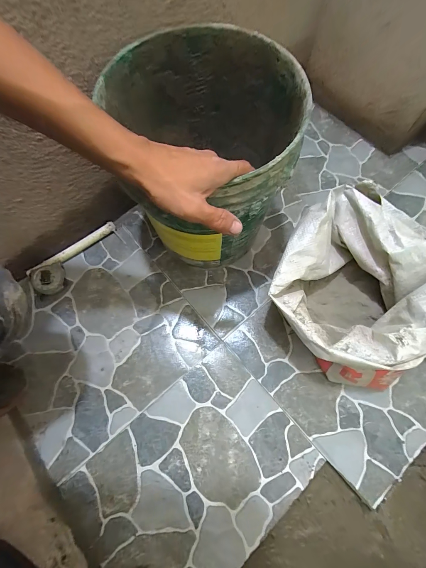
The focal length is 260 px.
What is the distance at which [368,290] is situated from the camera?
0.575m

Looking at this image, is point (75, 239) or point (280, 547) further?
point (75, 239)

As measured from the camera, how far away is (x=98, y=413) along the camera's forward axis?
1.676 ft

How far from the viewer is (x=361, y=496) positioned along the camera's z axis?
46.8cm

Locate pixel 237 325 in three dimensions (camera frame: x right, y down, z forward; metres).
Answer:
(0.056, 0.093, 0.581)

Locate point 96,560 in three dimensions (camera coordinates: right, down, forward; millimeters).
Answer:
(-195, 465, 432)

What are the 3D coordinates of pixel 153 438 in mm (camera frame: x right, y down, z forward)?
(-115, 300, 498)

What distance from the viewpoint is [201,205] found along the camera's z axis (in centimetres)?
26.6

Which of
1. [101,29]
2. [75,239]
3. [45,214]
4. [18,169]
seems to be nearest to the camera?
[101,29]

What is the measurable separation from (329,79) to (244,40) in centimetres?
45.9

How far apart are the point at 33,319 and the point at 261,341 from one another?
513 mm

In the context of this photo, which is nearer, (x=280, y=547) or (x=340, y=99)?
(x=280, y=547)

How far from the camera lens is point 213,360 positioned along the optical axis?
554 mm

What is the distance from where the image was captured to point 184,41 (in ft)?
1.356

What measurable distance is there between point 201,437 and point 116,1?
731 mm

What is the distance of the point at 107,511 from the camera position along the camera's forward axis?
457 mm

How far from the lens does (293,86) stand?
381 millimetres

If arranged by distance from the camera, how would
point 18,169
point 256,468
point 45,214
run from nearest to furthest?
1. point 18,169
2. point 256,468
3. point 45,214

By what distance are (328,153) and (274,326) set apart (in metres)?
0.527

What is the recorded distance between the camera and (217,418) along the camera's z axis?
0.514 metres

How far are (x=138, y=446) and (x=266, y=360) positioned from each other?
0.303 meters

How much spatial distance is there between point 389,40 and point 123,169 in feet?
2.489

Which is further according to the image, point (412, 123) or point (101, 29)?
point (412, 123)
